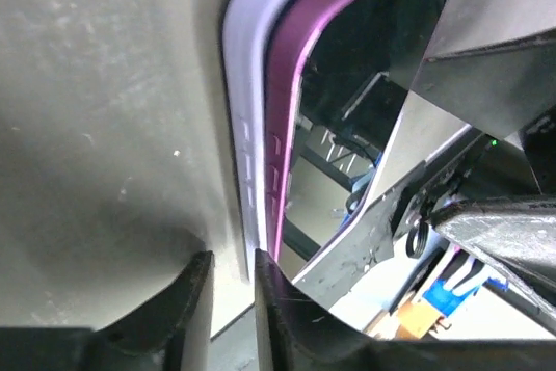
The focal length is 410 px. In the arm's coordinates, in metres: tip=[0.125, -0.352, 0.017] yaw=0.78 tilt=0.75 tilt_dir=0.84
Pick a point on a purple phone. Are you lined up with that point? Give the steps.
Purple phone: at (302, 23)
Spot straight below the gripper: (217, 248)
Gap right in the picture: about 0.011 m
Gap up in the picture: about 0.086 m
Picture right, in the arm's axes = (cos(yaw), sin(yaw)) = (cos(0.78), sin(0.78)) = (0.711, 0.703)
Picture up, in the arm's axes = (-sin(yaw), cos(yaw)) = (-0.703, 0.711)
Move = gap right * picture right + gap up * picture up = 0.011 * (0.711, 0.703) + 0.086 * (-0.703, 0.711) = (-0.053, 0.069) m
Goal = tip + move = (0.125, -0.352) + (-0.053, 0.069) = (0.072, -0.283) m
Distance to move = sqrt((-0.053)^2 + 0.069^2) = 0.087 m
Lined up (within 0.02 m)? 0.087 >= 0.02, so no
